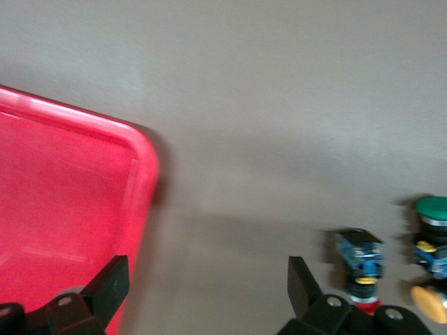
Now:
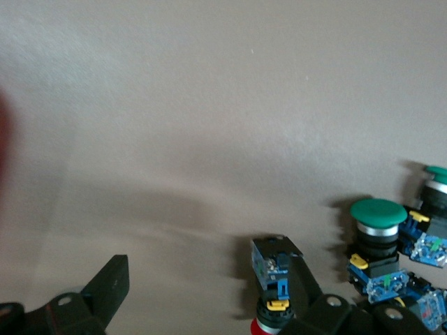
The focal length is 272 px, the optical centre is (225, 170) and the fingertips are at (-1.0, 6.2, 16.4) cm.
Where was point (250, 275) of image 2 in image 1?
[338, 260]
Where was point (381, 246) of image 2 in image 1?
[444, 234]
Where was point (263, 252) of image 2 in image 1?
[352, 241]
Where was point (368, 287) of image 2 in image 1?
[433, 266]
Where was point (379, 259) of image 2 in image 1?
[444, 244]
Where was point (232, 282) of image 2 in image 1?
[323, 266]
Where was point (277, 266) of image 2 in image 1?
[364, 251]
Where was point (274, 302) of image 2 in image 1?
[362, 278]
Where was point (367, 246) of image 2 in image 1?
[432, 234]
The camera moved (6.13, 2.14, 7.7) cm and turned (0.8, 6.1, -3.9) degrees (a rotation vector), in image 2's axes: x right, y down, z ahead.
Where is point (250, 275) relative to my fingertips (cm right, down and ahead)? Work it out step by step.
Match in image 1: (338, 260)
Lens distortion: small
Corrected for the turn = (338, 260) rotated by (-0.8, -6.1, 3.9) degrees = (300, 267)
Shift in x = 300 - 250 = 50 px
Pixels from centre = 300 - 225 = 75 px
Depth = (focal length · move right - pixels from centre · move ahead) / shift = (272 · 6.13 - 75 · 7.7) / 50 = (1667.36 - 577.5) / 50 = 1089.86 / 50 = 21.8 cm
Right of the camera = (x - centre x) · depth / focal length = (250 - 225) · 21.8 / 272 = 2.0 cm
Down from the camera = (y - centre y) · depth / focal length = (275 - 170) · 21.8 / 272 = 8.4 cm
Offset = (right, down, depth) - fingertips = (2.0, 8.4, 21.8) - (-1.0, 6.2, 16.4) = (3.0, 2.2, 5.4) cm
Between the fingers? no
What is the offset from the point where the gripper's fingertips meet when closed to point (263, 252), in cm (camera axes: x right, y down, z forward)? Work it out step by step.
Match in image 1: (352, 241)
Lens distortion: small
Corrected for the turn = (352, 241) rotated by (-0.8, -6.1, 3.9) degrees = (314, 249)
Shift in x = 314 - 263 = 51 px
Pixels from centre = 314 - 225 = 89 px
Depth = (focal length · move right - pixels from centre · move ahead) / shift = (272 · 6.13 - 89 · 7.7) / 51 = (1667.36 - 685.3) / 51 = 982.06 / 51 = 19.3 cm
Right of the camera = (x - centre x) · depth / focal length = (263 - 225) · 19.3 / 272 = 2.7 cm
Down from the camera = (y - centre y) · depth / focal length = (252 - 170) · 19.3 / 272 = 5.8 cm
Offset = (right, down, depth) - fingertips = (2.7, 5.8, 19.3) - (-1.0, 6.2, 16.4) = (3.7, -0.4, 2.9) cm
Between the fingers? no
